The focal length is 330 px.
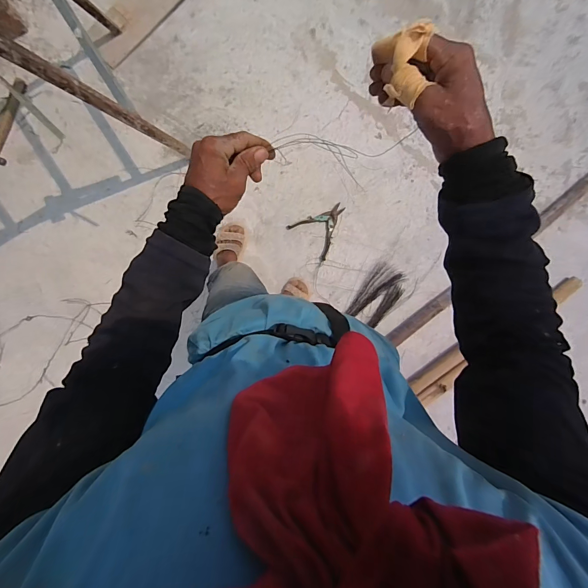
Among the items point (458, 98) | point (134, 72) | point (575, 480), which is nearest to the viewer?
point (575, 480)

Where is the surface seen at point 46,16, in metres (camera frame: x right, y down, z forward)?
(-0.949, -1.062, 1.275)

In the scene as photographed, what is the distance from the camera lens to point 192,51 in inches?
51.24

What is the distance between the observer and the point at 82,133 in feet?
4.043

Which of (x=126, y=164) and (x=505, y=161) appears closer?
(x=505, y=161)

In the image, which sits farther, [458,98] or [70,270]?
[70,270]

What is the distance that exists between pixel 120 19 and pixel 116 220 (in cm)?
76.3

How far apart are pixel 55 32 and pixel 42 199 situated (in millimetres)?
640

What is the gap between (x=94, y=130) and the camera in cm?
123.6

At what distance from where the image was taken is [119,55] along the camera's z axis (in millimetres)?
1289

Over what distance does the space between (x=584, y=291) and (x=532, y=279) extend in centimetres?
141.3

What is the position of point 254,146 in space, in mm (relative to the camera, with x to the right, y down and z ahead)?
(-48, -177, 399)

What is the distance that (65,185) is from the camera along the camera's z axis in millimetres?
1296

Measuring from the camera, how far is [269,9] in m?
1.305

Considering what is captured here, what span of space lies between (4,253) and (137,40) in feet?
3.209

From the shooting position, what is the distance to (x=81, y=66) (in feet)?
4.296

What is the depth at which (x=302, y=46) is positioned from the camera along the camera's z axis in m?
1.370

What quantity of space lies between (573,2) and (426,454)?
2.001 m

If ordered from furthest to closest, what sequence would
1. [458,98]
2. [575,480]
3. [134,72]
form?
1. [134,72]
2. [458,98]
3. [575,480]

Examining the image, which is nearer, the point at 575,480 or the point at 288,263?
the point at 575,480

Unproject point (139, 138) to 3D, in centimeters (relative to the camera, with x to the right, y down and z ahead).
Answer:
(-59.4, -59.8, 127.9)

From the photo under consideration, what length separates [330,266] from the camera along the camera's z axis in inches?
53.65

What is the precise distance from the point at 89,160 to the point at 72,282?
0.494 metres
